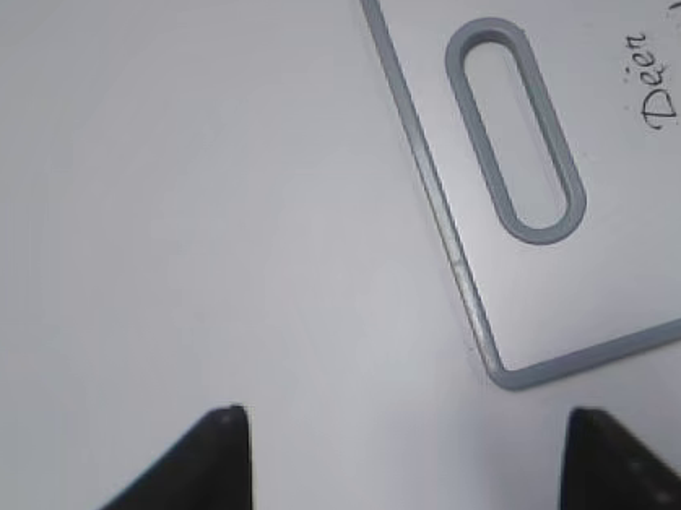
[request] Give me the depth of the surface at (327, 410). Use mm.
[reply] 369
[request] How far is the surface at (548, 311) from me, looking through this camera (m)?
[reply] 0.350
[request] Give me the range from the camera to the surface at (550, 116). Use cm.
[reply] 36.2
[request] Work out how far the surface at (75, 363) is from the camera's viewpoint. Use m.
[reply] 0.397
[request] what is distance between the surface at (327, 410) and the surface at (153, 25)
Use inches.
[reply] 8.4
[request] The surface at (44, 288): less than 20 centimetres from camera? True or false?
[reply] False.
